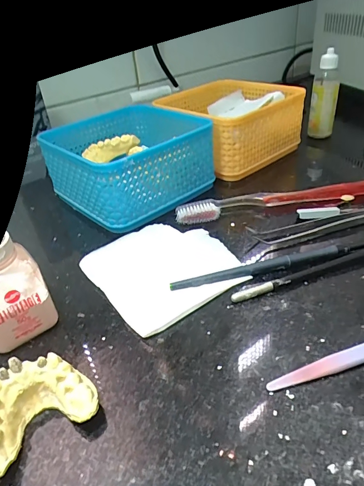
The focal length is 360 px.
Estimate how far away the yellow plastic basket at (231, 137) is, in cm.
41.4
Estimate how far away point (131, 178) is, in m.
0.321
